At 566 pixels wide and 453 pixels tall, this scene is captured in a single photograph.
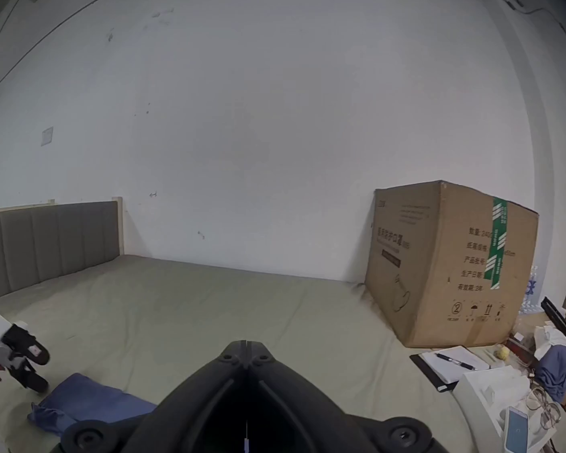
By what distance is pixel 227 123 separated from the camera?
3.801 feet

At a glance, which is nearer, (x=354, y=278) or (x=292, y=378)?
(x=292, y=378)

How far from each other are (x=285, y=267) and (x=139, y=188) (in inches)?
40.01

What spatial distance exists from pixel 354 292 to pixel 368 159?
668mm

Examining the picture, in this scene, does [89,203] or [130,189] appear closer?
[89,203]

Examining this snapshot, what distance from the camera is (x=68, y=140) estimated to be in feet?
4.000

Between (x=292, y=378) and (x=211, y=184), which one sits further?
(x=211, y=184)

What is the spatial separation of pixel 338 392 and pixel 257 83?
4.526 feet

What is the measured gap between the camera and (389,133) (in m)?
1.107

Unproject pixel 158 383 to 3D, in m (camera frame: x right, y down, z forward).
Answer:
(-0.242, 0.319, 0.340)

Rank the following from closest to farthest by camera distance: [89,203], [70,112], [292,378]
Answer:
[292,378]
[89,203]
[70,112]

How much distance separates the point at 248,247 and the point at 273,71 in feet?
3.289

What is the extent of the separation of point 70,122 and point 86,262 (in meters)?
1.323

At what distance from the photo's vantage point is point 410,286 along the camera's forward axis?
0.660 meters

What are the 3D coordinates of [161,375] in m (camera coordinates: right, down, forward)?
(-0.248, 0.315, 0.366)

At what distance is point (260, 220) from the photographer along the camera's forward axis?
120.1 cm

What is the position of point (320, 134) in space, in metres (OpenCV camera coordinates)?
(0.207, -0.475, 1.136)

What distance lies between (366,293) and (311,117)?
0.915 m

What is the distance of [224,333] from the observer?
576 mm

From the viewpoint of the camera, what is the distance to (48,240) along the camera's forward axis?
665mm

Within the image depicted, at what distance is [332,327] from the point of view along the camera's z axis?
685 mm

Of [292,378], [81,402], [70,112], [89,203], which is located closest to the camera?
[292,378]

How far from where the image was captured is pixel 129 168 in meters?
1.215
